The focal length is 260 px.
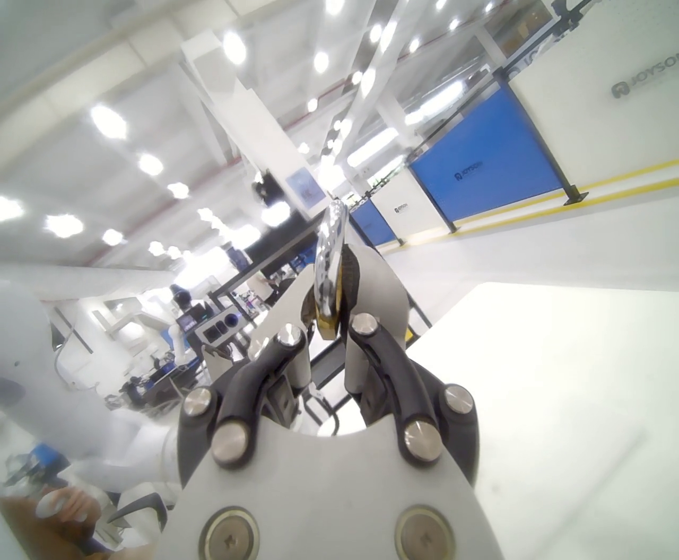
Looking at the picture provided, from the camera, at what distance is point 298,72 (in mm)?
4196

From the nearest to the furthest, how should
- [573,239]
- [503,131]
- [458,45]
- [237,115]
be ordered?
[573,239], [503,131], [237,115], [458,45]

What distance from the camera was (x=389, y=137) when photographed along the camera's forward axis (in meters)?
6.164

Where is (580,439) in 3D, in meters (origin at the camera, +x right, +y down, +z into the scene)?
(0.277, 0.196, 0.269)

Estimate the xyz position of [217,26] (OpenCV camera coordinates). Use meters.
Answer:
(-1.367, -2.724, 2.655)

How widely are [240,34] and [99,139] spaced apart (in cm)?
231.0

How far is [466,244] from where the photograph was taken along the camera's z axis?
2.725 meters

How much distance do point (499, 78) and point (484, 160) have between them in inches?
28.38

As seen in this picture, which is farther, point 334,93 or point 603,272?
point 334,93

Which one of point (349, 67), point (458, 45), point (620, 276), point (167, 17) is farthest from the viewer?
point (458, 45)

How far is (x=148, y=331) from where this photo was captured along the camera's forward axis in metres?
5.415

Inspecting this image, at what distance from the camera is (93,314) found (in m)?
4.964

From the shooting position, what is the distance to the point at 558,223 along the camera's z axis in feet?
5.943

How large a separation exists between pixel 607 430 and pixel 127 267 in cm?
767.2

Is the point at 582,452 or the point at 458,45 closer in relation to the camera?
the point at 582,452

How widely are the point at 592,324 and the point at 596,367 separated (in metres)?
0.084

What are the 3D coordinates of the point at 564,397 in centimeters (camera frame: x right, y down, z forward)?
(30.1, 17.1, 32.1)

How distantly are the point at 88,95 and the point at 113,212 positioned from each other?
261.8cm

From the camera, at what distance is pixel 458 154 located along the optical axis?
2539 millimetres

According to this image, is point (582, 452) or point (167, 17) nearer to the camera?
point (582, 452)

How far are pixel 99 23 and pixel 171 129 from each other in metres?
1.659

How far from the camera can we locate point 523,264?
174.6 cm

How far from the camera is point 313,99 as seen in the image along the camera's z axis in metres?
5.031
